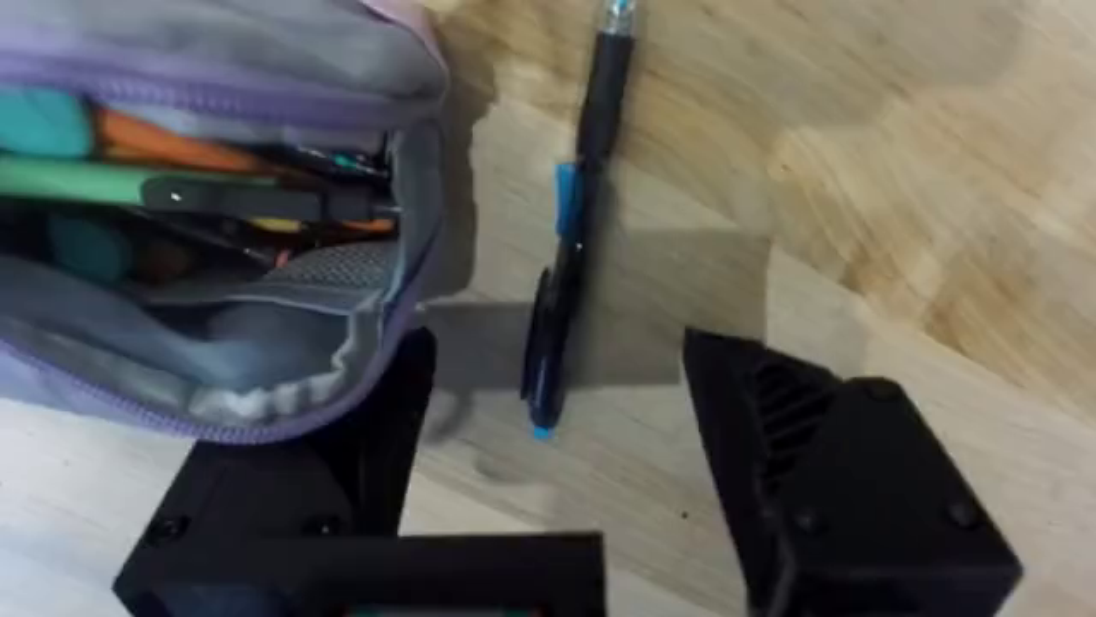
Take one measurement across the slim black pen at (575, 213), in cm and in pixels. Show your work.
Real span ≈ 1.3 cm
Edge pixels: (556, 210), (597, 218)
Apparent span = √((597 − 556)² + (218 − 210)²) = 42 px
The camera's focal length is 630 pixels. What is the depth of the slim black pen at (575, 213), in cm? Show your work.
Distance from the camera = focal length × real span ÷ apparent span = 630 × 1.3 ÷ 42 = 19.5 cm
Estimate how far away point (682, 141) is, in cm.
19.1
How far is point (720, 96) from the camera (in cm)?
18.6
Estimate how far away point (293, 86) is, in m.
0.104
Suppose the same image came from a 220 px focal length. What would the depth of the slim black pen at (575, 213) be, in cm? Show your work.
Distance from the camera = focal length × real span ÷ apparent span = 220 × 1.3 ÷ 42 = 6.8 cm
